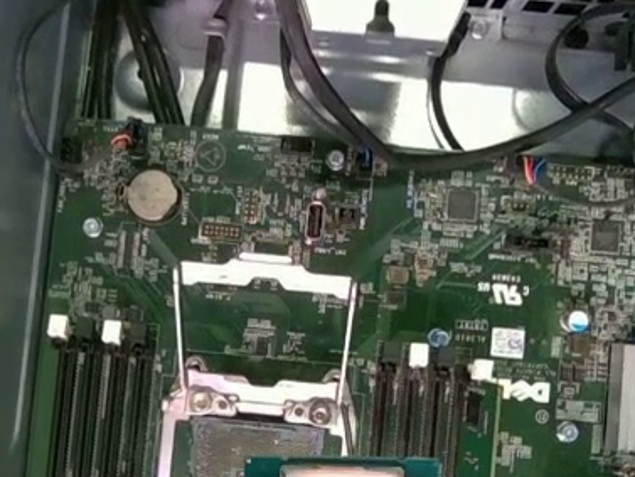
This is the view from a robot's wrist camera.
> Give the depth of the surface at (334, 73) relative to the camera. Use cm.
It's roughly 29.0cm from the lens.
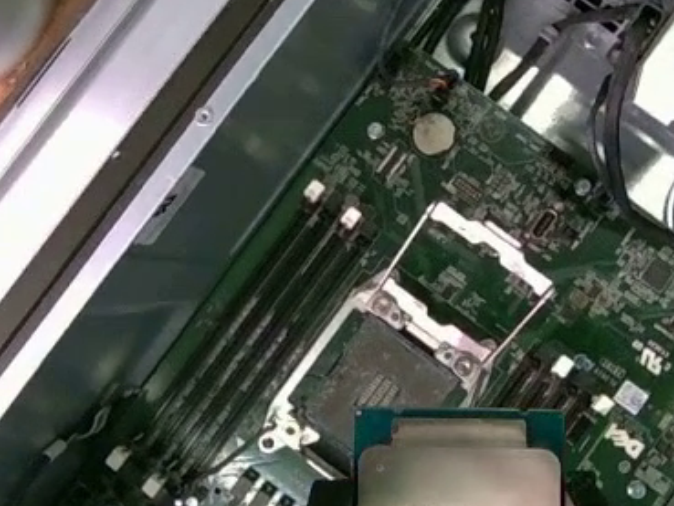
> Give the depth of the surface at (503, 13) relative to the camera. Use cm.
It's roughly 34.3cm from the lens.
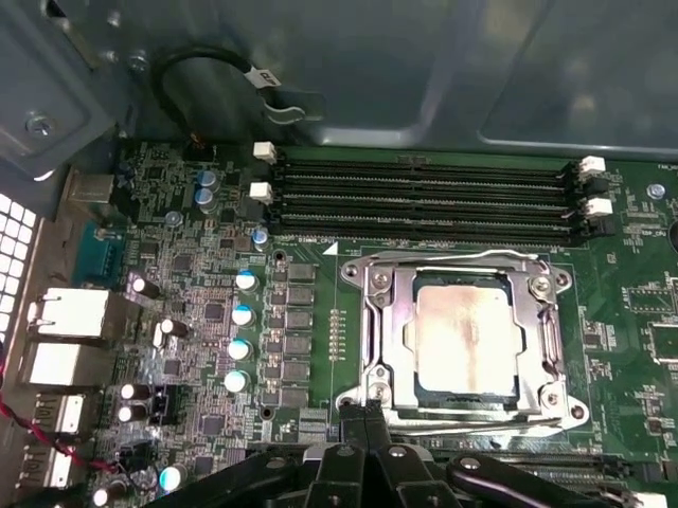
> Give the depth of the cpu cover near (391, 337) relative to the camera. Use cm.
It's roughly 17.2cm from the lens.
